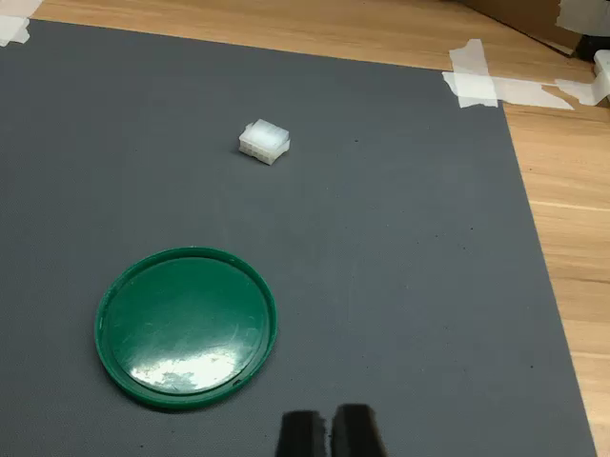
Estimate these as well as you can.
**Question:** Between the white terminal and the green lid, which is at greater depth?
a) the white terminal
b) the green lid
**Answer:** a)

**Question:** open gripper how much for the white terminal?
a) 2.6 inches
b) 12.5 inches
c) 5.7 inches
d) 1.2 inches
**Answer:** d)

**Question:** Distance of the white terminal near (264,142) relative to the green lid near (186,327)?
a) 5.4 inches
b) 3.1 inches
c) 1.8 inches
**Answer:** a)

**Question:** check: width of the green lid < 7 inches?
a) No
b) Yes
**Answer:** b)

